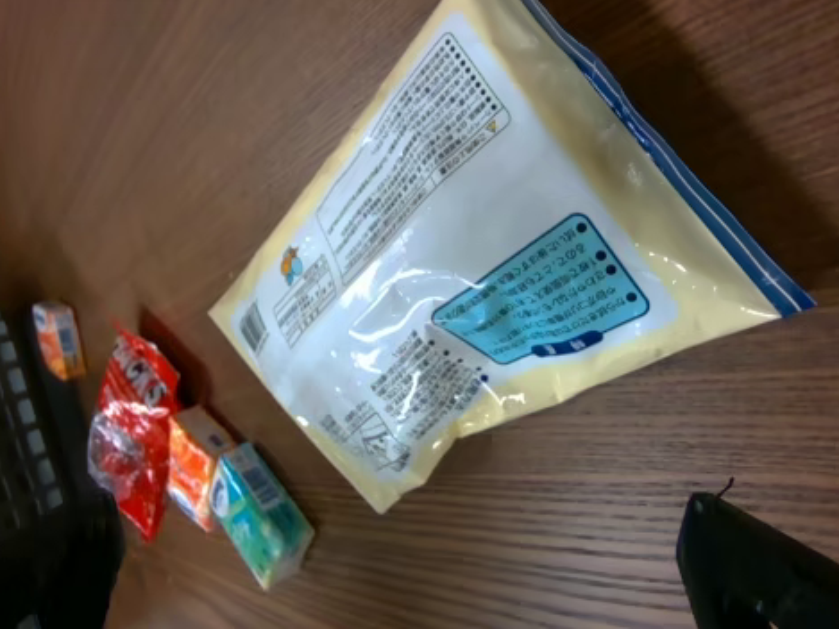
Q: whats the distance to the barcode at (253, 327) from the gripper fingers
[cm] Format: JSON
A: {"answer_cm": 18.2}
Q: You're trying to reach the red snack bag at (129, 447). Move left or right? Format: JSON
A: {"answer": "left"}
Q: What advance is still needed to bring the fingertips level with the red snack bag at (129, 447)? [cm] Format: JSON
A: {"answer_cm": 27.7}
